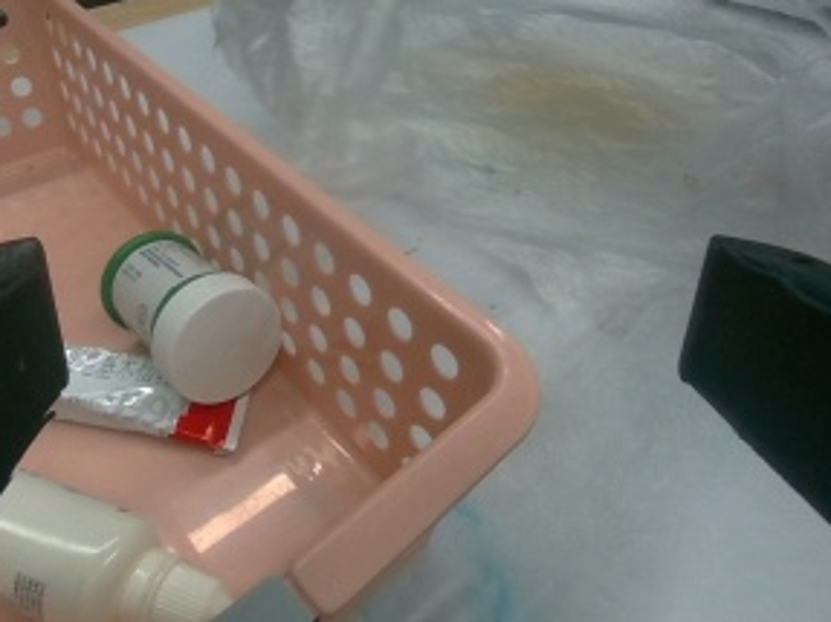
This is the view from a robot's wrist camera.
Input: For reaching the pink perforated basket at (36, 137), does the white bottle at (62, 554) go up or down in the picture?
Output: up
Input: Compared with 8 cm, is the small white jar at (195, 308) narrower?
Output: yes
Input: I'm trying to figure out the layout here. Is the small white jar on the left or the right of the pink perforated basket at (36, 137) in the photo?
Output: right
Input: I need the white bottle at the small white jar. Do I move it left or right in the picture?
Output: right
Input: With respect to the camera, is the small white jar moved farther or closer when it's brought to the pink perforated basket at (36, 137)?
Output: farther
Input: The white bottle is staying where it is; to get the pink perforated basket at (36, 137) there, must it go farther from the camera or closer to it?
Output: closer
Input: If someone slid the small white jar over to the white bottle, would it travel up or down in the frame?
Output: down
